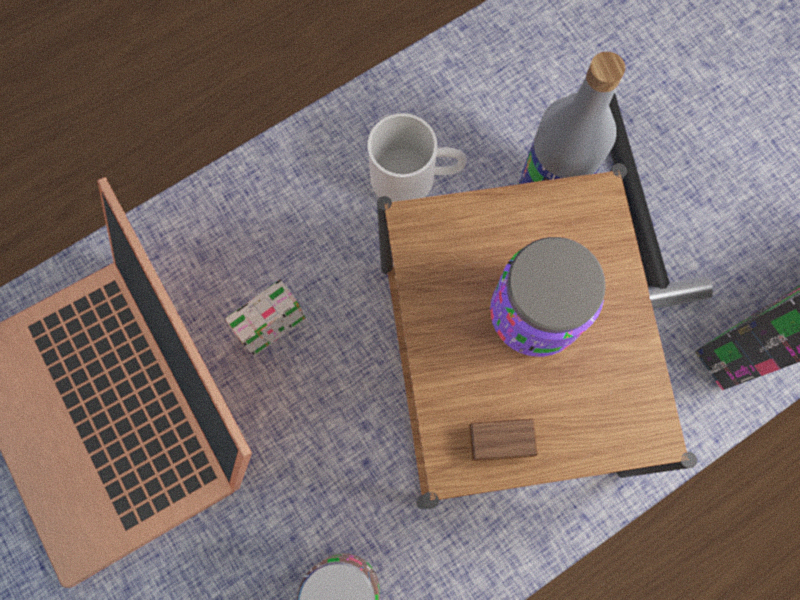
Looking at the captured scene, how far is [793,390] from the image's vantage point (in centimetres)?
90.9

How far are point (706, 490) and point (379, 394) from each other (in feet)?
3.908

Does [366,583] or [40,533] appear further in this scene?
[40,533]

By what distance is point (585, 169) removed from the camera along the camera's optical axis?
792 millimetres

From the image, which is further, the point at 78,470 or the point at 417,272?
the point at 78,470

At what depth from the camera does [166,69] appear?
2.066m

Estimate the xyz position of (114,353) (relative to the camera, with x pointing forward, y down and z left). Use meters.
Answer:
(0.903, 0.061, 0.326)

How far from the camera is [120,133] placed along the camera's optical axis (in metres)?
2.018

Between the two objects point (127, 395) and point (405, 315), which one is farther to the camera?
point (127, 395)

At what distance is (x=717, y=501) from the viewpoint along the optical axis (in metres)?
1.790

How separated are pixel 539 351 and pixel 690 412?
319mm

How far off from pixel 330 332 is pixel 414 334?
233 mm

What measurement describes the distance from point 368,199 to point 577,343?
14.29 inches

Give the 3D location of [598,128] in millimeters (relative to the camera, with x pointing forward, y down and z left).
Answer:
(746, -162, -187)

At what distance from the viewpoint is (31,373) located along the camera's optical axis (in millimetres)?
897

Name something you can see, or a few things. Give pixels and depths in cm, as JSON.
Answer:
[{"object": "hammer", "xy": [647, 232], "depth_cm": 93.0}, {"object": "jar", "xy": [547, 296], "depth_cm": 61.9}]

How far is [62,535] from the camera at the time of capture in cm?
85.2

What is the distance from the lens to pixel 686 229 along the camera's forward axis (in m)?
0.959
